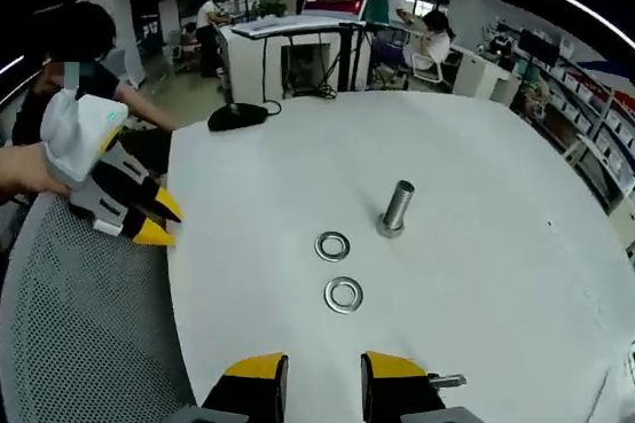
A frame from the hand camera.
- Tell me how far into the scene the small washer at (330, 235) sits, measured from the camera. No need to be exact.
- 0.26 m
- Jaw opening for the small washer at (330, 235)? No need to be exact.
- 0.04 m
